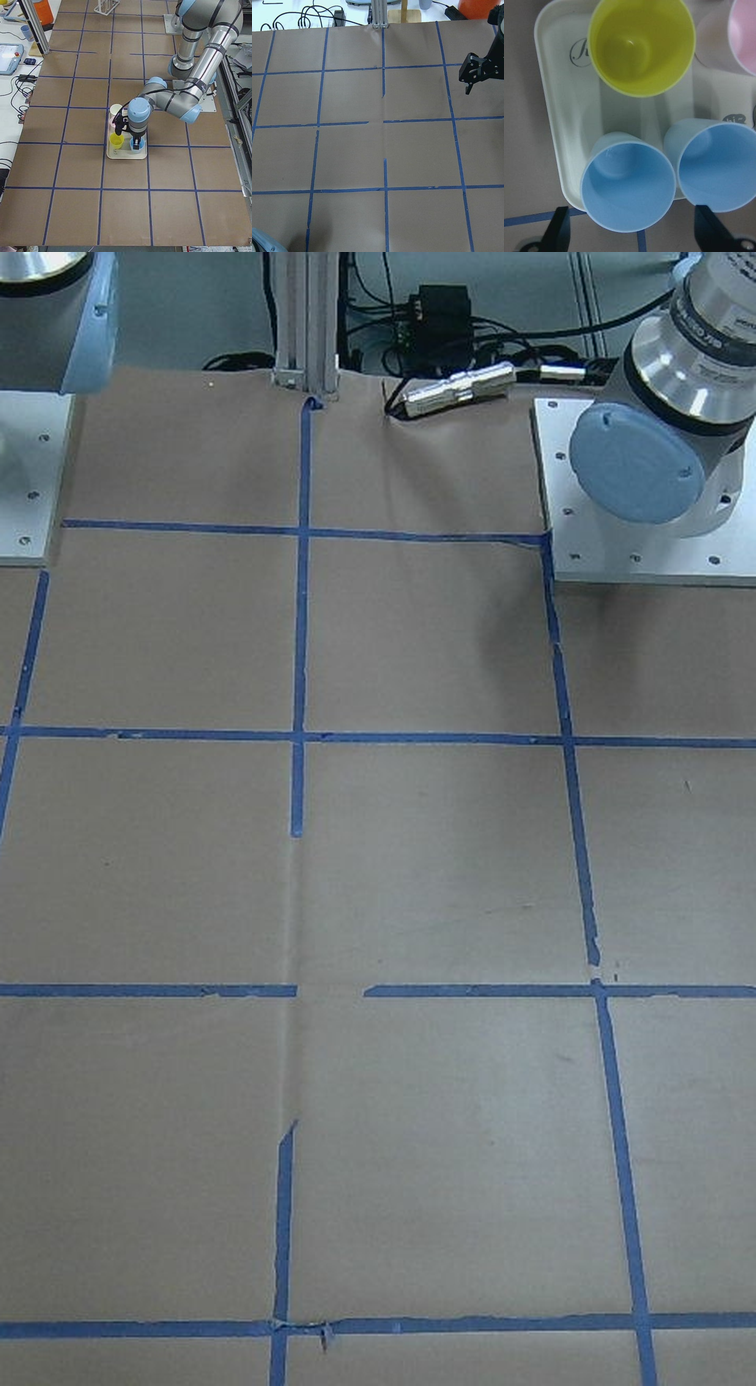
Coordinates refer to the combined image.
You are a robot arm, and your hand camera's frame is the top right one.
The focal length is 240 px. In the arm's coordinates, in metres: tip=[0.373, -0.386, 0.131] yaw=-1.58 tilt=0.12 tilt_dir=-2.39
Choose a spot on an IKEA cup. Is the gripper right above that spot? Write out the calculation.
IKEA cup: pixel (628, 188)
Going straight down, the gripper lands at: (615, 158)
Gap right in the image ~ 0.011 m
Gap up in the image ~ -0.023 m
Image right, in the arm's axes = (cos(yaw), sin(yaw)) = (cos(-1.58), sin(-1.58)) = (-0.009, -1.000)
Image up, in the arm's axes = (-sin(yaw), cos(yaw)) = (1.000, -0.009)
Move = gap right * image right + gap up * image up = 0.011 * (-0.009, -1.000) + (-0.023) * (1.000, -0.009) = (-0.023, -0.011) m
Target = tip + move = (0.373, -0.386) + (-0.023, -0.011) = (0.350, -0.397) m
Distance to move = sqrt((-0.023)**2 + (-0.011)**2) = 0.025 m
Lined up (within 0.02 m)? 0.025 >= 0.02, so no
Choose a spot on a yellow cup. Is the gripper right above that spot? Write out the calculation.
Yellow cup: pixel (641, 44)
Going straight down, the gripper lands at: (615, 158)
Gap right in the image ~ 0.027 m
Gap up in the image ~ 0.121 m
Image right, in the arm's axes = (cos(yaw), sin(yaw)) = (cos(-1.58), sin(-1.58)) = (-0.009, -1.000)
Image up, in the arm's axes = (-sin(yaw), cos(yaw)) = (1.000, -0.009)
Move = gap right * image right + gap up * image up = 0.027 * (-0.009, -1.000) + 0.121 * (1.000, -0.009) = (0.121, -0.028) m
Target = tip + move = (0.373, -0.386) + (0.121, -0.028) = (0.494, -0.414) m
Distance to move = sqrt(0.121**2 + (-0.028)**2) = 0.124 m
Lined up (within 0.02 m)? 0.124 >= 0.02, so no
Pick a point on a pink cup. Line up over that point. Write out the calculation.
Pink cup: pixel (755, 37)
Going straight down, the gripper lands at: (615, 158)
Gap right in the image ~ 0.139 m
Gap up in the image ~ 0.128 m
Image right, in the arm's axes = (cos(yaw), sin(yaw)) = (cos(-1.58), sin(-1.58)) = (-0.009, -1.000)
Image up, in the arm's axes = (-sin(yaw), cos(yaw)) = (1.000, -0.009)
Move = gap right * image right + gap up * image up = 0.139 * (-0.009, -1.000) + 0.128 * (1.000, -0.009) = (0.127, -0.140) m
Target = tip + move = (0.373, -0.386) + (0.127, -0.140) = (0.500, -0.526) m
Distance to move = sqrt(0.127**2 + (-0.140)**2) = 0.189 m
Lined up already (within 0.02 m)? 0.189 >= 0.02, so no
